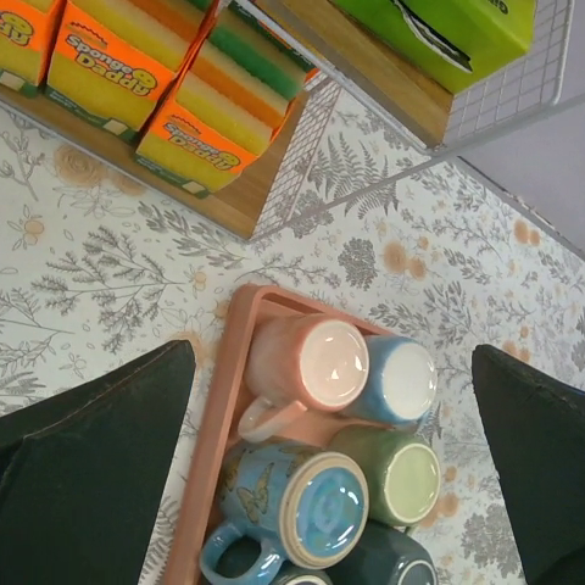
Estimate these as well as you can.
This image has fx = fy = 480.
Query: Determine whether the mug at (x=308, y=362) is narrower than 88 mm. True or false?
Result: false
Query: distance from camera to the mug at (x=308, y=362)? [millimeters] A rough figure will do. Just the number.
Result: 384
Query: Please compare the green box at (x=460, y=42) and the tray at (x=254, y=304) and say which is nearer to the camera.
Result: green box
